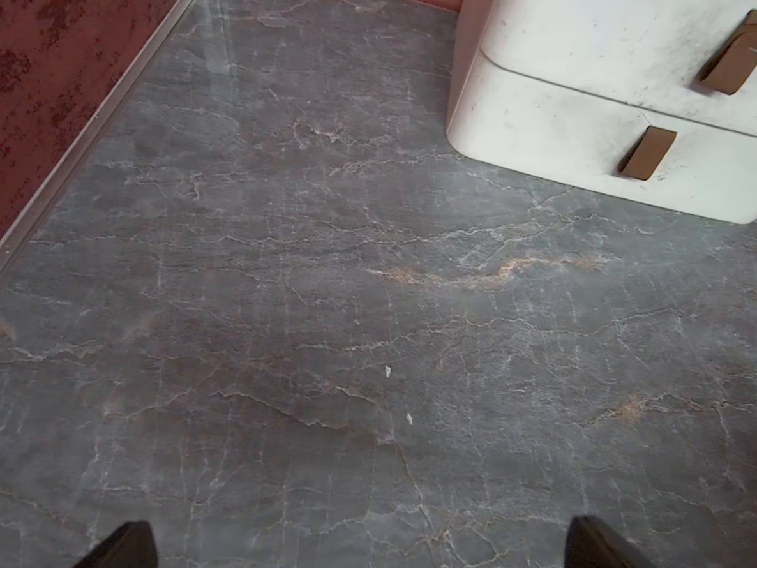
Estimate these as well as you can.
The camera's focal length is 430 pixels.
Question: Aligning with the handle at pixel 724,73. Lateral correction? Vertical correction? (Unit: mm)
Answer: 208 millimeters right, 83 millimeters up

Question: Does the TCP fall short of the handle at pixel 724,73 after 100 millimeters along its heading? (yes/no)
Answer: Yes

